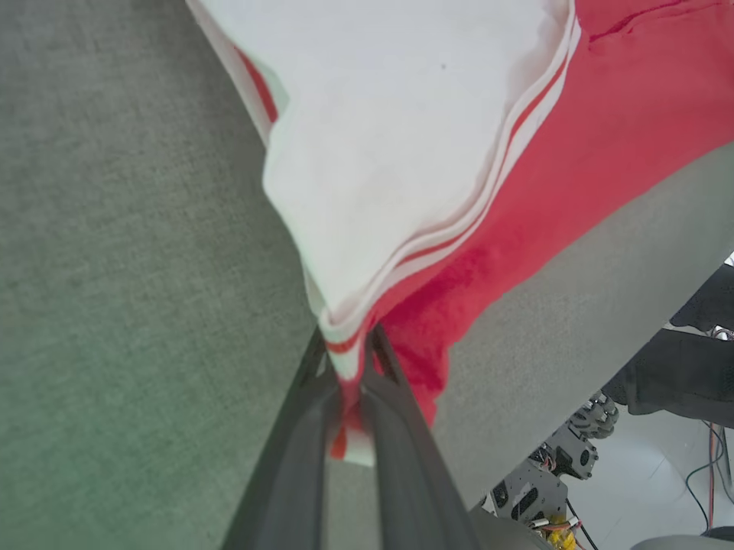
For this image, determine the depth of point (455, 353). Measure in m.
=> roughly 0.157 meters
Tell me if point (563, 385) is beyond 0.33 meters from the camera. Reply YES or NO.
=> NO
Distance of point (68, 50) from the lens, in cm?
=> roughly 8.8 centimeters
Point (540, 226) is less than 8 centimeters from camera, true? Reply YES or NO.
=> NO
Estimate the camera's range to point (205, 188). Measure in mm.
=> roughly 104 millimeters
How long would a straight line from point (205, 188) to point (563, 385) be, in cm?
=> roughly 19.6 centimeters
